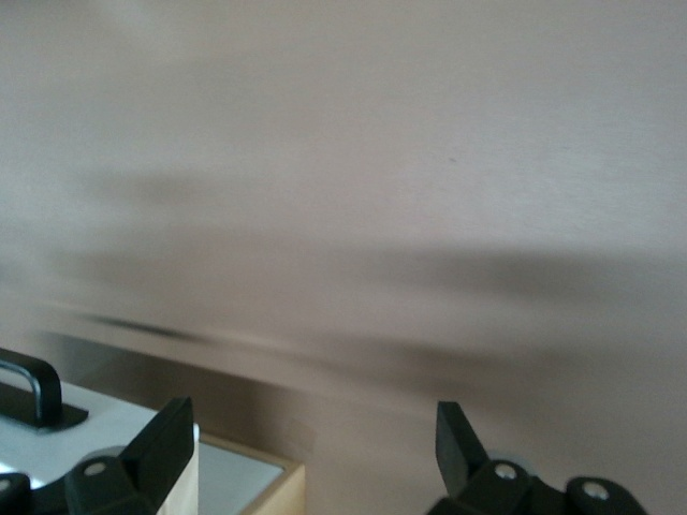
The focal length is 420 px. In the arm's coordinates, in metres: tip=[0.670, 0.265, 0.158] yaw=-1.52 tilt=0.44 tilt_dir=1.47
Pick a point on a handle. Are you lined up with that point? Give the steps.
Handle: at (41, 410)
Where the gripper would land: (420, 328)
Error right in the picture ≈ -0.198 m
Error up in the picture ≈ -0.036 m
Picture right, in the arm's axes = (cos(yaw), sin(yaw)) = (cos(-1.52), sin(-1.52)) = (0.051, -0.999)
Picture up, in the arm's axes = (-sin(yaw), cos(yaw)) = (0.999, 0.051)
Move = error right × picture right + error up × picture up = -0.198 × (0.051, -0.999) + (-0.036) × (0.999, 0.051) = (-0.046, 0.196) m
Goal = tip + move = (0.670, 0.265) + (-0.046, 0.196) = (0.624, 0.461) m
Distance to move = √((-0.046)² + 0.196²) = 0.201 m
Lined up (within 0.02 m)? 0.201 ≥ 0.02, so no
